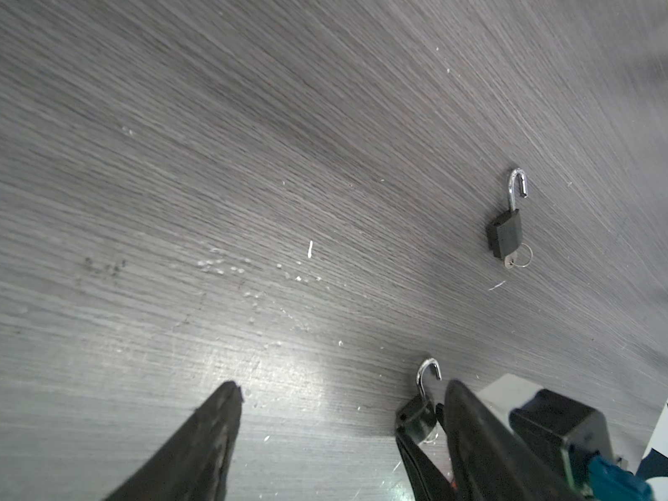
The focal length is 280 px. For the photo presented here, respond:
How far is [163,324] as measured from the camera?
14.7 centimetres

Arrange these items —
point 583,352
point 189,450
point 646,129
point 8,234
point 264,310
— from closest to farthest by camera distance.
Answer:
1. point 189,450
2. point 8,234
3. point 264,310
4. point 646,129
5. point 583,352

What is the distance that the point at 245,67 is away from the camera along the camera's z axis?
0.443ft

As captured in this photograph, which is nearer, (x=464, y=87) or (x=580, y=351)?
(x=464, y=87)

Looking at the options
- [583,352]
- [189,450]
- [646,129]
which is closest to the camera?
[189,450]

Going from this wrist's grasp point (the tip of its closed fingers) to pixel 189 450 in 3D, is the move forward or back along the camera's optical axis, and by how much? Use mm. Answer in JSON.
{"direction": "back", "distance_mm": 27}

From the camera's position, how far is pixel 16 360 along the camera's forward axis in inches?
4.96

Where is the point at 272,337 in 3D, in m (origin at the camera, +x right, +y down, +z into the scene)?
(-0.038, 0.049, 0.174)

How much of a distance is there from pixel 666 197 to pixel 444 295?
411mm

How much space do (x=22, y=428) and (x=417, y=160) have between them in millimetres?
246

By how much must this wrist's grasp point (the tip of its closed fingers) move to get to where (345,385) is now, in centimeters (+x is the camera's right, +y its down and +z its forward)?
(0.8, 4.4, 11.1)

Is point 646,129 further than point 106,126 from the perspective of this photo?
Yes

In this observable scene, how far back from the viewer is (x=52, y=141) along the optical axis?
0.374ft

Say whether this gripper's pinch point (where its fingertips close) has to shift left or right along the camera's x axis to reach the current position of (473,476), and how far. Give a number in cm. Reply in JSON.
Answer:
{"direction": "right", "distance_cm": 3.8}

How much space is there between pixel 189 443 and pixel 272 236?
10.3 centimetres

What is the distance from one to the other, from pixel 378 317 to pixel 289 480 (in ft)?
0.406

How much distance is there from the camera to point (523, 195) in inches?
9.53

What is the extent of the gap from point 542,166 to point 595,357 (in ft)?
0.983

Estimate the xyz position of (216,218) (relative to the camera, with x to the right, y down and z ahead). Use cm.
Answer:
(-6.1, -1.6, 14.6)

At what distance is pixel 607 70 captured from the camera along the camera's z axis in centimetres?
25.9

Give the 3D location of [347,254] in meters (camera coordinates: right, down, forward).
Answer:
(0.009, 0.002, 0.183)

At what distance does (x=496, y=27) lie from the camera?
193 mm

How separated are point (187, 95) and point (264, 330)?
122 mm

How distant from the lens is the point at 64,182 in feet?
0.388

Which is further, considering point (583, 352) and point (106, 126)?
point (583, 352)

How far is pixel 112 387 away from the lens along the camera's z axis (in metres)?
0.144

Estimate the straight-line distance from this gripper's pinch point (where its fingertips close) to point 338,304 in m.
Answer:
0.094
